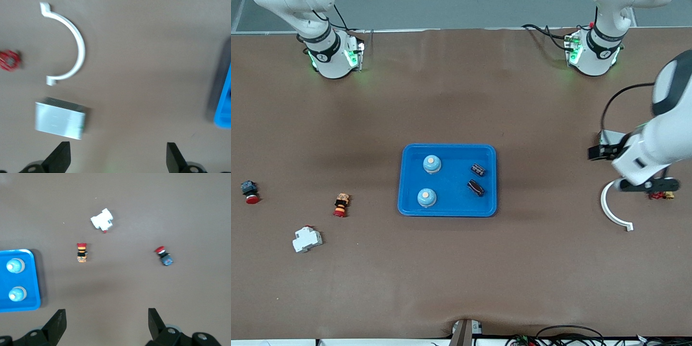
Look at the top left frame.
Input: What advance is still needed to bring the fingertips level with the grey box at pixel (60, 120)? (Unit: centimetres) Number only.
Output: 29.4
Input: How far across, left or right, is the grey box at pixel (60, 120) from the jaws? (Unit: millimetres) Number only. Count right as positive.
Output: -185
